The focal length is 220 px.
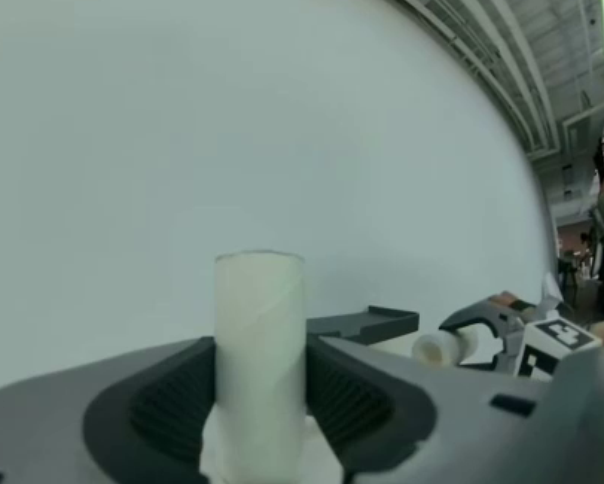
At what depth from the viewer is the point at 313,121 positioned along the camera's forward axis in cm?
32.5

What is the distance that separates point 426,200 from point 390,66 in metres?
0.39

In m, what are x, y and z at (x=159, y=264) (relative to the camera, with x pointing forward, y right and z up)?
(0.203, -0.146, -0.025)

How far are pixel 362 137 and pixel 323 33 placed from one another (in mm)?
283

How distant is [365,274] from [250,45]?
1.366 ft

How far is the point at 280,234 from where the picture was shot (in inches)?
10.95

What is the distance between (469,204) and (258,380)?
75.7 cm

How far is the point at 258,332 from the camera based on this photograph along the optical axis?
9.7cm

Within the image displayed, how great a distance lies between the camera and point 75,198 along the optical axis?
0.16 meters

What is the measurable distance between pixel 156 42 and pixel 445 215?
0.66 meters

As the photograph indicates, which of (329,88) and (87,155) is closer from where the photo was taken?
(87,155)

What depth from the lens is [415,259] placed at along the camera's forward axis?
420 mm

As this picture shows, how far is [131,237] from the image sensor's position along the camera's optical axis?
7.49 inches

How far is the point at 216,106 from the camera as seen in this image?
0.25m

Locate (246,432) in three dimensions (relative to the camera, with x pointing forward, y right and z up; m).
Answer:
(0.091, -0.024, -0.095)

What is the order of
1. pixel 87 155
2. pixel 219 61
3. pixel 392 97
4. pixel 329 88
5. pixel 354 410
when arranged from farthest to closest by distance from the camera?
pixel 392 97, pixel 329 88, pixel 219 61, pixel 87 155, pixel 354 410

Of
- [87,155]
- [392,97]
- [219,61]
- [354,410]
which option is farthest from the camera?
[392,97]

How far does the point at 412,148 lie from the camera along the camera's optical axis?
1.534 feet

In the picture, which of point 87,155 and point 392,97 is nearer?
point 87,155

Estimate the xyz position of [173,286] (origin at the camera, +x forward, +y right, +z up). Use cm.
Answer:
(20.9, -13.3, -4.9)

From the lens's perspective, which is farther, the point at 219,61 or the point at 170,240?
the point at 219,61

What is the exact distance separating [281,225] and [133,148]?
201 mm

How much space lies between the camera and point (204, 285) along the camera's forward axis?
0.741ft
